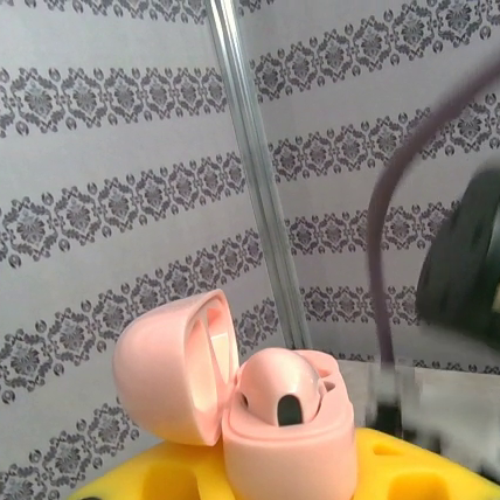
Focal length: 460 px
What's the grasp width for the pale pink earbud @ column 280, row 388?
Roughly 1.4 cm
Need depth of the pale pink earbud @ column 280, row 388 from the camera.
Roughly 6.6 cm
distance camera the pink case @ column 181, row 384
Roughly 6.7 cm
